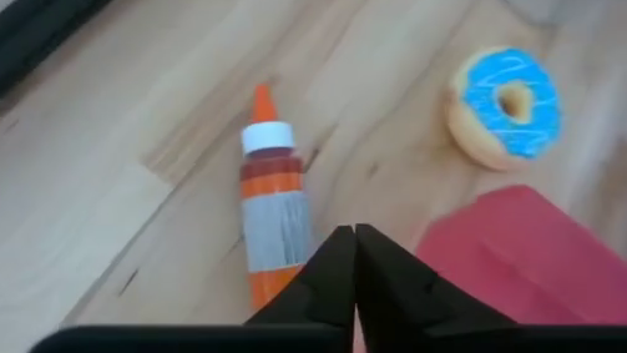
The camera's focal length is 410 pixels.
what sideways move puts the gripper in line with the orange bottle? left: 0.034 m
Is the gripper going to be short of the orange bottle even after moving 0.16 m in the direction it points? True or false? false
